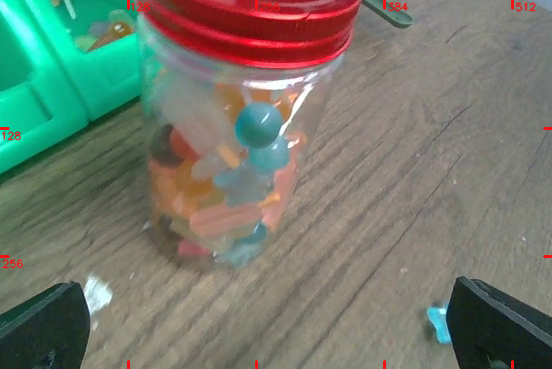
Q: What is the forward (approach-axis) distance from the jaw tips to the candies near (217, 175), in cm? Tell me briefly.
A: About 4.5 cm along the axis.
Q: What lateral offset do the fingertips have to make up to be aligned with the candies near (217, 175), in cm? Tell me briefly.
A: Approximately 1.7 cm left.
